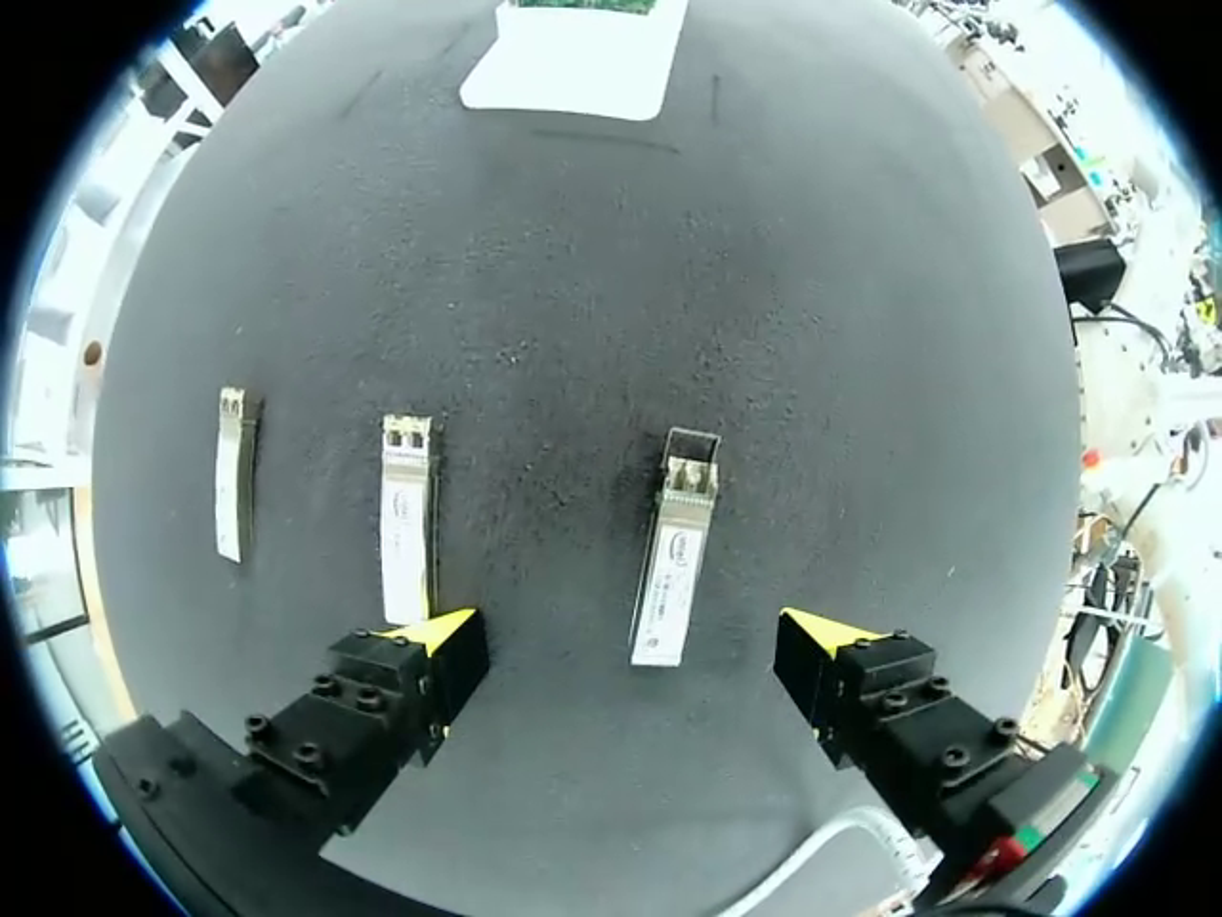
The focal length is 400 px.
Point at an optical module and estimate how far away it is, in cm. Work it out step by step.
Position in the image: (671, 545)
Endpoints: (656, 666), (697, 432)
Size in the image = √((697 − 656)² + (666 − 432)²) = 238 px
True size ≈ 6.5 cm
Distance = focal length × true size / size in the image = 400 × 6.5 / 238 = 10.9 cm
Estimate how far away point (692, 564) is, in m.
0.100
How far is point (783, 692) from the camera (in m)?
0.113
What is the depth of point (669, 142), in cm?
11.0
